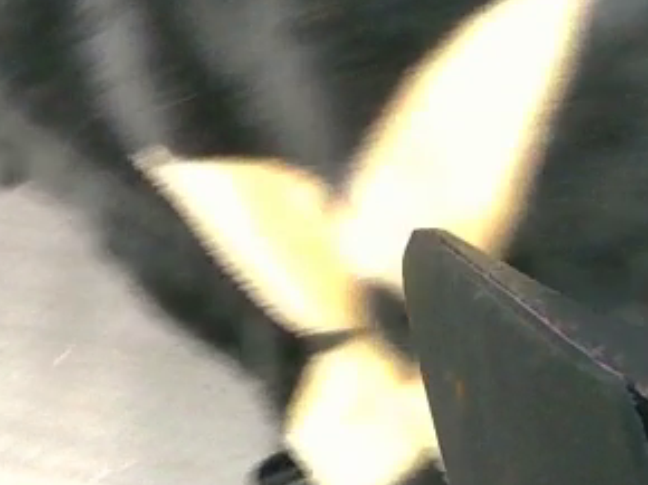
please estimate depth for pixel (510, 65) 174 millimetres.
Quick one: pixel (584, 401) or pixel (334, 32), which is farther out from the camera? Pixel (334, 32).
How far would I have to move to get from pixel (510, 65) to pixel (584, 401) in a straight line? 94 millimetres.
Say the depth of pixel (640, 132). 167 millimetres.
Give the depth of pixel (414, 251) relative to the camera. 150 millimetres.
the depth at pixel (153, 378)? 360 millimetres.
